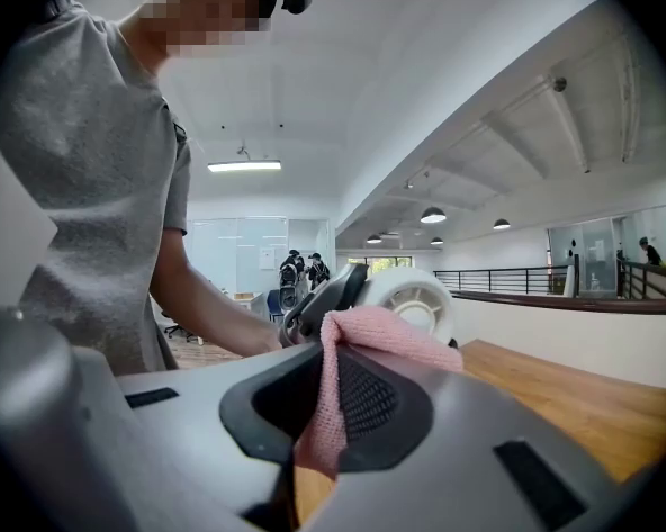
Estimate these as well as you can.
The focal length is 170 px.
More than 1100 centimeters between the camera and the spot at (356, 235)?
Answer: No
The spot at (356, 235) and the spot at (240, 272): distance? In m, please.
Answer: Roughly 3.754 meters.
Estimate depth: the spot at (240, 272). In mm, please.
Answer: I'd say 3299 millimeters.
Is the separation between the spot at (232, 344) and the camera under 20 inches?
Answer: Yes
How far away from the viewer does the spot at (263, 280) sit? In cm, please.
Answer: I'd say 341.3 centimeters.
